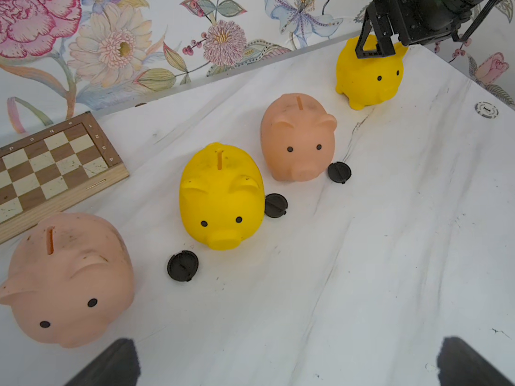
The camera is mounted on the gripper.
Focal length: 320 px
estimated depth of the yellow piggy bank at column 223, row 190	33 centimeters
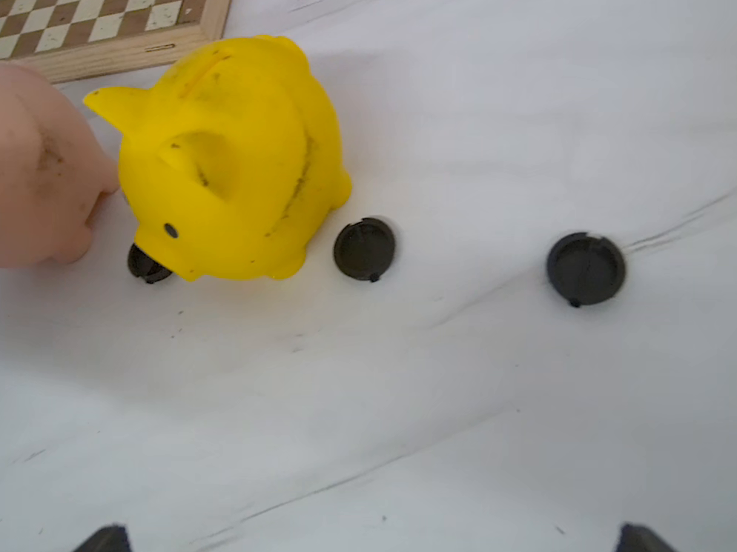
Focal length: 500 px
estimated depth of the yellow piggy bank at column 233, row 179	21 centimeters
